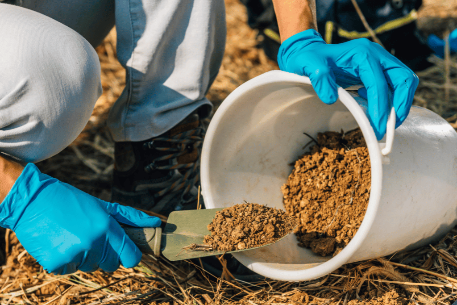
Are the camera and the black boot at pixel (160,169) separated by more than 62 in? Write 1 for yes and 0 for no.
0
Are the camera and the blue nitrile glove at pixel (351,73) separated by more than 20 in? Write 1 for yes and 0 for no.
1
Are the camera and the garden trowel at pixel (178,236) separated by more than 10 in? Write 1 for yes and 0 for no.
1
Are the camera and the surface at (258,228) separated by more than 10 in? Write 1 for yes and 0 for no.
1
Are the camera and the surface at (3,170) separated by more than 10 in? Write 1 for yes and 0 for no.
1
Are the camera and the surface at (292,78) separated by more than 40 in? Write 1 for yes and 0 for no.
0
